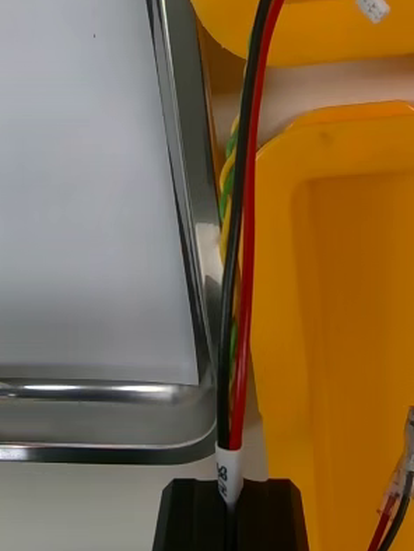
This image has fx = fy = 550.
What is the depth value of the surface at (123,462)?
25.9 cm

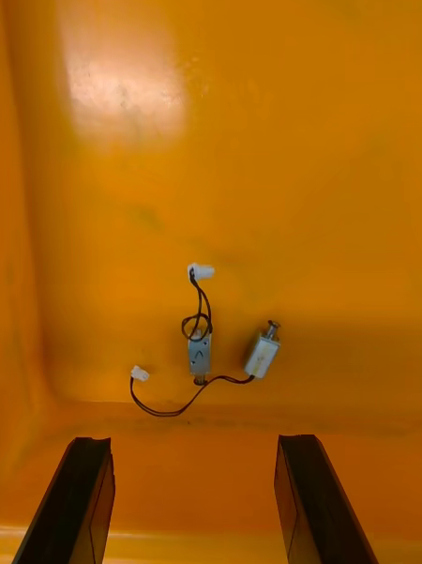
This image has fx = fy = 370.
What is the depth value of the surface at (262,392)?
19.1 cm

